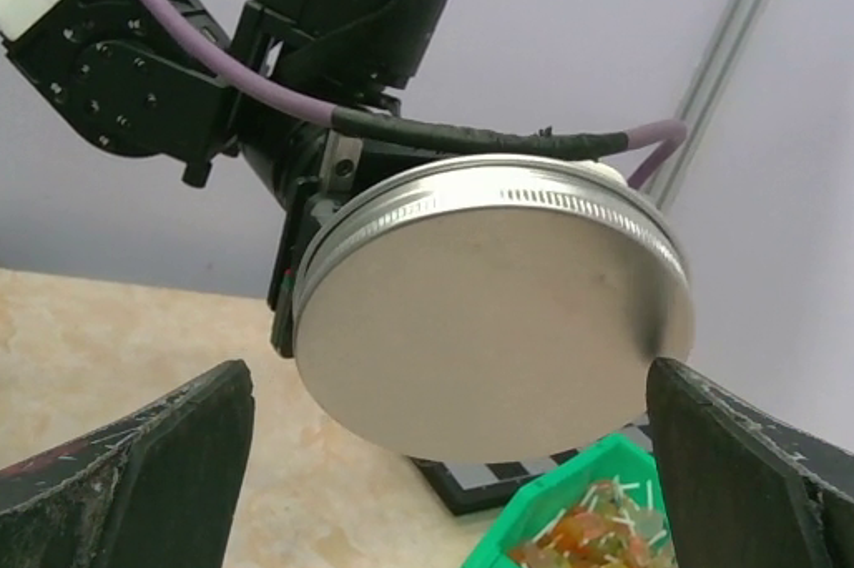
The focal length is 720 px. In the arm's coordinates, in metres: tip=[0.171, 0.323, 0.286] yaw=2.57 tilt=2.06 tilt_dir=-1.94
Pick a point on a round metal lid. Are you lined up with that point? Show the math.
Round metal lid: pixel (492, 286)
Where the gripper would land, going straight down: (451, 377)
Error right in the picture ≈ 0.000 m
Error up in the picture ≈ -0.004 m
Picture right, in the arm's axes = (cos(yaw), sin(yaw)) = (cos(2.57), sin(2.57)) = (-0.841, 0.541)
Picture up, in the arm's axes = (-sin(yaw), cos(yaw)) = (-0.541, -0.841)
Move = error right × picture right + error up × picture up = 0.000 × (-0.841, 0.541) + (-0.004) × (-0.541, -0.841) = (0.002, 0.003) m
Goal = tip + move = (0.171, 0.323) + (0.002, 0.003) = (0.173, 0.326) m
Length of the move = √(0.002² + 0.003²) = 0.004 m
Lined up (within 0.02 m)? 0.004 < 0.02, so yes
